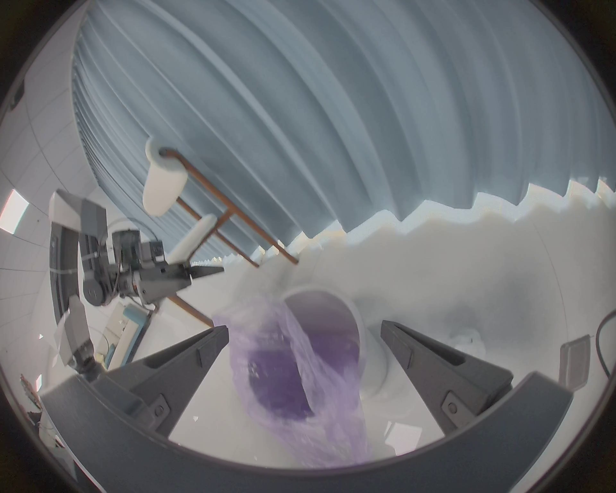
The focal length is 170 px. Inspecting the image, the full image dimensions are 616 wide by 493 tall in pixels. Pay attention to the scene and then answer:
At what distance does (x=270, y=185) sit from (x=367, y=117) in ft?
1.368

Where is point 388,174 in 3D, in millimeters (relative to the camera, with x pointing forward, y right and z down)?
(424, 232, -206)

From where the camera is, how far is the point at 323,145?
1.515 feet

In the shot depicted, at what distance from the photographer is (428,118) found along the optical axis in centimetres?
27.6

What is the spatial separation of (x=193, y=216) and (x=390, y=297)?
93.6 centimetres

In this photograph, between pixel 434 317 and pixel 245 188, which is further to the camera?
pixel 245 188

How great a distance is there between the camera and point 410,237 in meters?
0.502

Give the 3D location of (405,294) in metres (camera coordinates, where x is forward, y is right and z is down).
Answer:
(0.402, 0.265, 0.130)

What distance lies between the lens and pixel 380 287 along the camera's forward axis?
0.460 meters

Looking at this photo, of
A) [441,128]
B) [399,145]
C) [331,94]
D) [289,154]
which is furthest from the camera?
[289,154]

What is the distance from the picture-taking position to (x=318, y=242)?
801 millimetres

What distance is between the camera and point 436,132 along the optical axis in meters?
0.293

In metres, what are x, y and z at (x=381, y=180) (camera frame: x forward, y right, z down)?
(0.456, 0.223, -0.198)

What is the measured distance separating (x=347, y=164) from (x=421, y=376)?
0.569 meters

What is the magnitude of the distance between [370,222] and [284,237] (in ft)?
1.453

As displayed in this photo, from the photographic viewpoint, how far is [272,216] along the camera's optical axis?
2.615 ft

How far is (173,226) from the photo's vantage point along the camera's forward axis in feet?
4.645

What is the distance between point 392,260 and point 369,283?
0.108 metres

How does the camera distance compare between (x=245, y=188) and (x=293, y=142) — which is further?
(x=245, y=188)

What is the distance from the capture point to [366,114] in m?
0.320

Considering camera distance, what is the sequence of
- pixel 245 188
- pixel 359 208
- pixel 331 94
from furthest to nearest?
pixel 245 188, pixel 359 208, pixel 331 94

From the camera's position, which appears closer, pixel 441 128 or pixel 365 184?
pixel 441 128

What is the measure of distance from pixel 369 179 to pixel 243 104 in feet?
1.664
